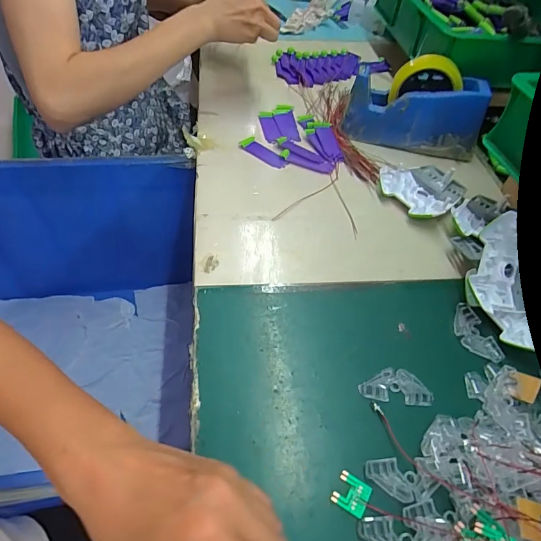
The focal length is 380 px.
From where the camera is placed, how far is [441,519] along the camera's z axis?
28.0cm

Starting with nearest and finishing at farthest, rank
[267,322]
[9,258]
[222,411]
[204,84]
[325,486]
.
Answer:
[325,486]
[222,411]
[267,322]
[204,84]
[9,258]

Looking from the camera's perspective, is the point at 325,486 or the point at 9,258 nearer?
the point at 325,486

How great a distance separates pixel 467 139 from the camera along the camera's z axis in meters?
0.569

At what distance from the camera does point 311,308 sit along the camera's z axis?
1.321 ft

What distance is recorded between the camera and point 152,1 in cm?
75.7

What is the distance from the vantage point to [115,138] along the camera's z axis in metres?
0.687

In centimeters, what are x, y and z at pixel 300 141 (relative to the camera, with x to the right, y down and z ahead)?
(4.7, -20.0, 58.6)

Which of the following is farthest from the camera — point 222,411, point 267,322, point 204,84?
point 204,84

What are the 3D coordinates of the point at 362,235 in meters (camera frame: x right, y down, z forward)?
(0.115, -0.044, 0.473)

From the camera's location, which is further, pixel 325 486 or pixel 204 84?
pixel 204 84

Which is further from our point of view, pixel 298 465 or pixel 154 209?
pixel 154 209

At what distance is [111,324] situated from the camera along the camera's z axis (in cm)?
80.6

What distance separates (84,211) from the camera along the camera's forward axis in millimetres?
686

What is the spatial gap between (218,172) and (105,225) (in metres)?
0.307

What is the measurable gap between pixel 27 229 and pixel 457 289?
716mm

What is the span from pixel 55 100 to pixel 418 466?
545 millimetres

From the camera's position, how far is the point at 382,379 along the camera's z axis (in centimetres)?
35.6

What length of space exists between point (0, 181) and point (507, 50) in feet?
2.645

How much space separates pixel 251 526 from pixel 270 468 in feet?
0.334

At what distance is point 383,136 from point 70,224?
0.573 m

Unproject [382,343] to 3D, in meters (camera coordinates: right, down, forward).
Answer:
(0.114, 0.074, 0.386)

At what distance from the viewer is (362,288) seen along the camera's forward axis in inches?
16.70
